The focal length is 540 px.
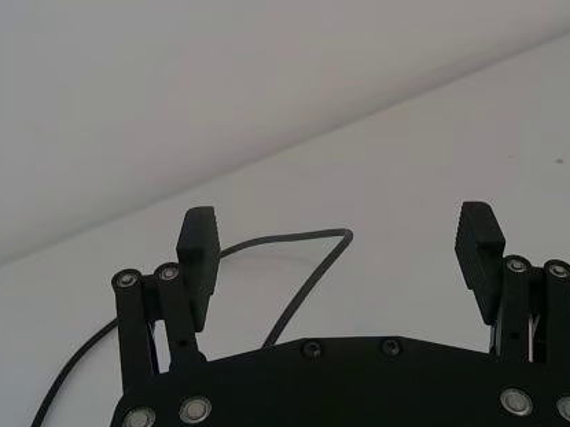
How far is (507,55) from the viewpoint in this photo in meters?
0.64

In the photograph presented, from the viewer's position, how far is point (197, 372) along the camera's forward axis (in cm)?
11.7

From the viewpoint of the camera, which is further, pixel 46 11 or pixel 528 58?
pixel 528 58

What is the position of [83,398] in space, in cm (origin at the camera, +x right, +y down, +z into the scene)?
(-14.4, 13.3, 40.2)

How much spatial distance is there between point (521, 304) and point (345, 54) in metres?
0.45

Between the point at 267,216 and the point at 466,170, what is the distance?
18.7cm

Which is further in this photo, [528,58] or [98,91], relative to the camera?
[528,58]

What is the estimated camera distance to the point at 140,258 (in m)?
0.51

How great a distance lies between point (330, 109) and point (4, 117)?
0.30 m

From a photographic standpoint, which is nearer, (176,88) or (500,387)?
(500,387)

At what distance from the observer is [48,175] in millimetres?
484

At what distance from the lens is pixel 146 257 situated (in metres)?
0.51

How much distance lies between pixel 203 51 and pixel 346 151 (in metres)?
0.17

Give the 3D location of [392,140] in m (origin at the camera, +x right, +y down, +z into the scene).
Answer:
(0.110, -0.075, 0.548)

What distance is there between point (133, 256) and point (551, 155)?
1.294 ft

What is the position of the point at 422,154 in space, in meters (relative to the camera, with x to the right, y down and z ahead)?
(0.134, -0.058, 0.517)

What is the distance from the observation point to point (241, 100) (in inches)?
20.70

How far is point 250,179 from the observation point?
0.55m

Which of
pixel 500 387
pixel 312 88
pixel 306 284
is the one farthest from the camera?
pixel 312 88

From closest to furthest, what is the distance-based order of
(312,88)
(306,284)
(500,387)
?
(500,387) → (306,284) → (312,88)

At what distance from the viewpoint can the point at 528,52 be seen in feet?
2.10

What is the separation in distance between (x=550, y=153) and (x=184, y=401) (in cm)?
45.7

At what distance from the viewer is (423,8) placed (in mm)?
569
